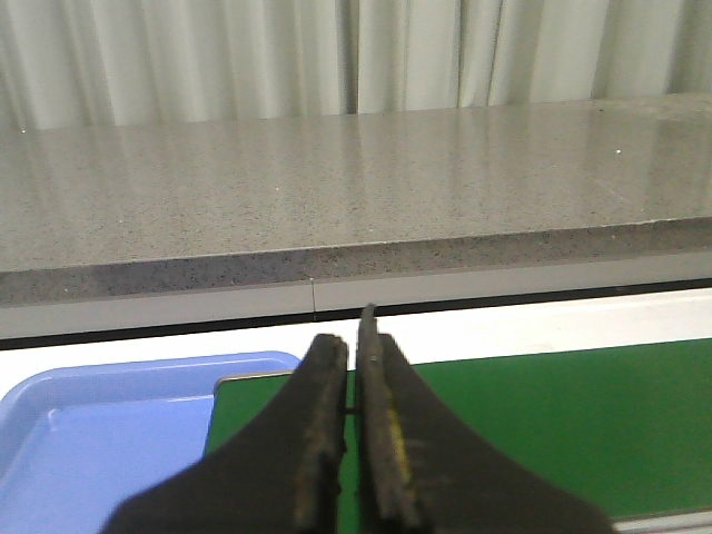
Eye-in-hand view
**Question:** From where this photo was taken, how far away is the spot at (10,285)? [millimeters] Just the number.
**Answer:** 567

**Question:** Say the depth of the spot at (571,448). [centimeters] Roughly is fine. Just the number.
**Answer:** 35

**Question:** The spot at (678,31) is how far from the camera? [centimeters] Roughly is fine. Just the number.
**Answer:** 111

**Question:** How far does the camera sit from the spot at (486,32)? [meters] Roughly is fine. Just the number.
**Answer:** 1.06

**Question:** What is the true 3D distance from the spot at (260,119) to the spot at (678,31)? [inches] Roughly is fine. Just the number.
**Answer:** 34

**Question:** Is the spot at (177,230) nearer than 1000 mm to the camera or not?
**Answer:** yes

